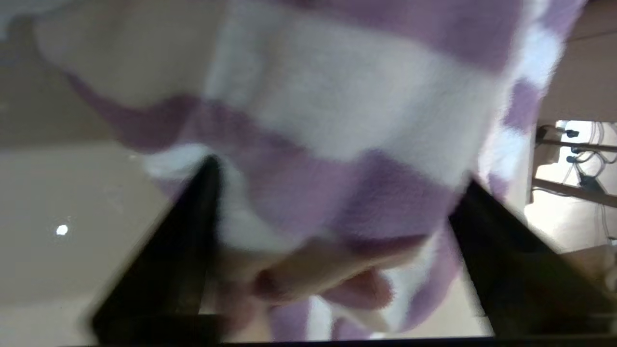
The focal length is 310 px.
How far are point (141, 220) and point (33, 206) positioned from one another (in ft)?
0.150

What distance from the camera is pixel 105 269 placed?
0.150 meters

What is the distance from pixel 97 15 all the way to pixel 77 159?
0.204 ft

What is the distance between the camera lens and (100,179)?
0.464 ft

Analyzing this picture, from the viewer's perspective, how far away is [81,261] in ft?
0.483

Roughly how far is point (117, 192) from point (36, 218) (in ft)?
0.120

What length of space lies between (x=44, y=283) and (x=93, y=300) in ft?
0.075

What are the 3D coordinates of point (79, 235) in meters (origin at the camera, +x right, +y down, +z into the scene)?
(-0.108, 0.029, 0.145)

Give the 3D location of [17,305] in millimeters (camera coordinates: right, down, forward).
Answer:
(-139, 62, 147)

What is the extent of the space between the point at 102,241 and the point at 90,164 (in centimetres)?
3.7

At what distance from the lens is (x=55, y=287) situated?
0.148 meters

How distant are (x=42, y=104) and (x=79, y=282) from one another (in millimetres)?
84

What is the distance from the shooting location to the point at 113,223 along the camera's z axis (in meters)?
0.146

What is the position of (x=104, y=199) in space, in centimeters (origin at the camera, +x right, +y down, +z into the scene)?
(-9.6, 1.1, 14.4)

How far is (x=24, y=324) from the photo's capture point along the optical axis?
0.149 meters

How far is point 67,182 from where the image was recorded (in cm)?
13.9

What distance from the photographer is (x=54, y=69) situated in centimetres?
12.9

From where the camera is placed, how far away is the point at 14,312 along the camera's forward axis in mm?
147
